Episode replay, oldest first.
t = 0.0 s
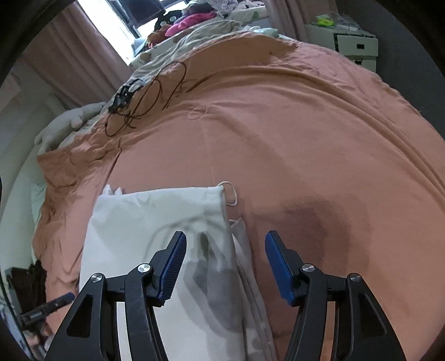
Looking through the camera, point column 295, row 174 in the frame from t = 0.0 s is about 196 mm away.
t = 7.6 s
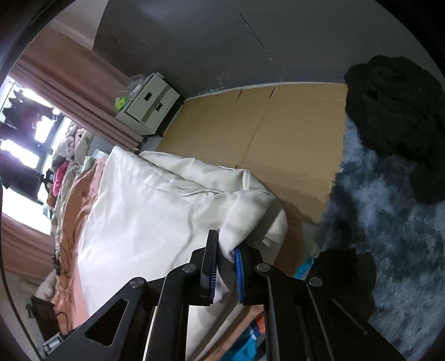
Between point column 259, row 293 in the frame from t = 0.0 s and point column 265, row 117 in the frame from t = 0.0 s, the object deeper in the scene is point column 265, row 117 in the frame from t = 0.0 s.
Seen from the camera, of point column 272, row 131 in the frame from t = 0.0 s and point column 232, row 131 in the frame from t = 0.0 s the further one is point column 232, row 131 in the frame from t = 0.0 s.
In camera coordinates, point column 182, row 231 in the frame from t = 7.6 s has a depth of 164 mm.
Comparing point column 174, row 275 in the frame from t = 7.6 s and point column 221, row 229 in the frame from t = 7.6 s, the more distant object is point column 221, row 229 in the frame from t = 7.6 s.
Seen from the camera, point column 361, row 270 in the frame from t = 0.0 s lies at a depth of 114 mm.
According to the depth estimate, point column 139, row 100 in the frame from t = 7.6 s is 1050 mm from the camera.
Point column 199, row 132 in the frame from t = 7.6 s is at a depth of 1020 mm.
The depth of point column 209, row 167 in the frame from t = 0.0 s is 262 mm.
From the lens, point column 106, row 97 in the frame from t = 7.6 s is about 1103 mm away.
